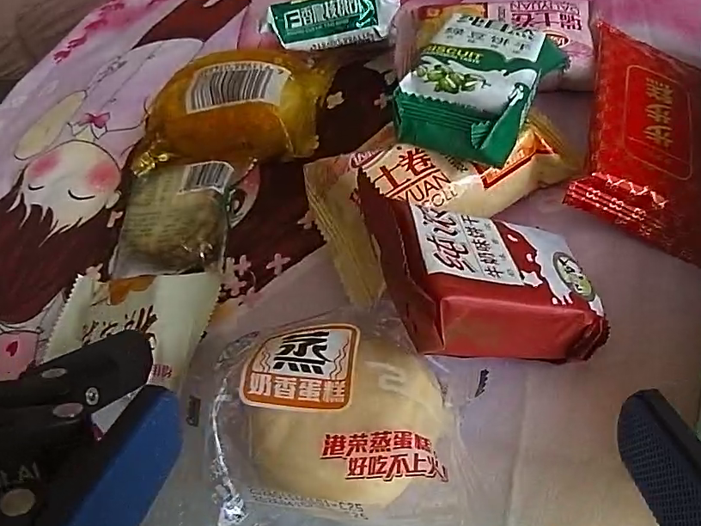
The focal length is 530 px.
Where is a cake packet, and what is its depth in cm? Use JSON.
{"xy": [336, 19], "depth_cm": 24.9}
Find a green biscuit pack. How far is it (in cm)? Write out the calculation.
Position in the image: (465, 100)
Edge pixels: (420, 53), (525, 120)
Size in pixels = √((525 − 420)² + (120 − 53)²) = 125 px
Real size ≈ 4.4 cm
Depth = focal length × real size / size in pixels = 530 × 4.4 / 125 = 18.7 cm
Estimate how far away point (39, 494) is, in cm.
6.5
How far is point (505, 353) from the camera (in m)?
0.15
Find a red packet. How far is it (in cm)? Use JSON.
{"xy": [646, 182], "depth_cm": 17.6}
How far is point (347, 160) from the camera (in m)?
0.19
